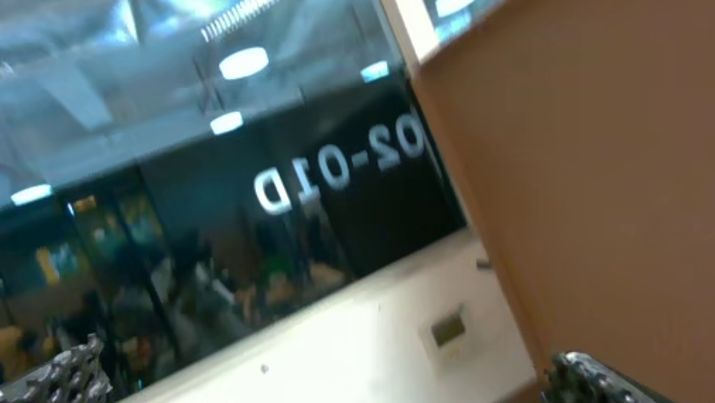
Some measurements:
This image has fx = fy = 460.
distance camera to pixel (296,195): 983 millimetres.
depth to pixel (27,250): 801 millimetres.
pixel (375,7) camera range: 1091 millimetres.
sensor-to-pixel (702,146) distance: 559 millimetres.
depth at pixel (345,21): 1059 millimetres.
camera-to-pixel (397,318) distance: 1016 millimetres.
